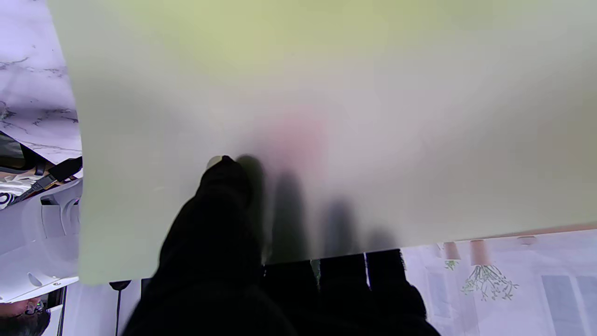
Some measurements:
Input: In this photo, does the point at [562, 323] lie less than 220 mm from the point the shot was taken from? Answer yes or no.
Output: No.
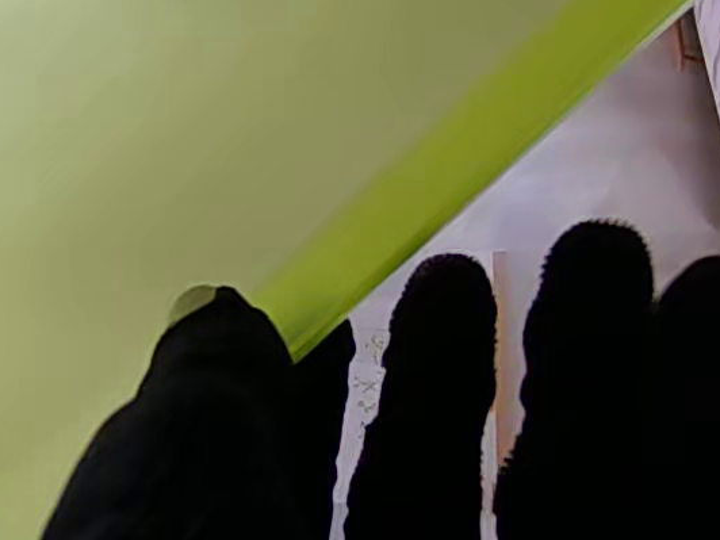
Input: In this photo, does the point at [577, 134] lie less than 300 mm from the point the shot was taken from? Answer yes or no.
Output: No.
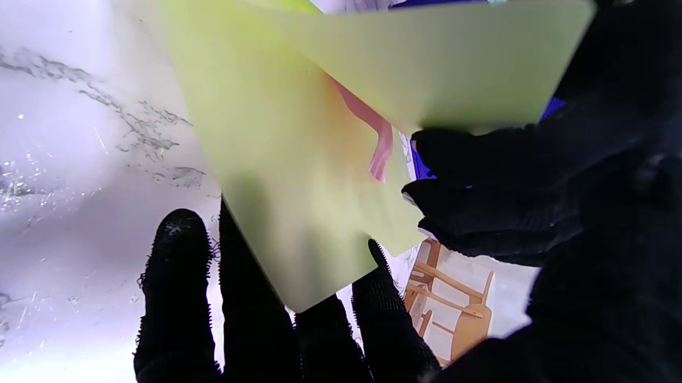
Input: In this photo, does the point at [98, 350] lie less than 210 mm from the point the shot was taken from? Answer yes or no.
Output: Yes.
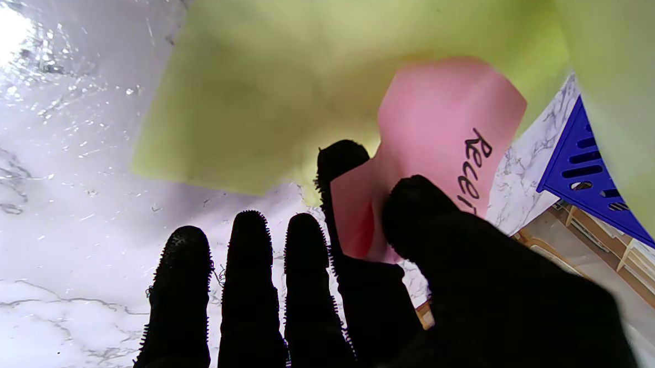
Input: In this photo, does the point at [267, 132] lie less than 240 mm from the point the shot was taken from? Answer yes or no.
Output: Yes.
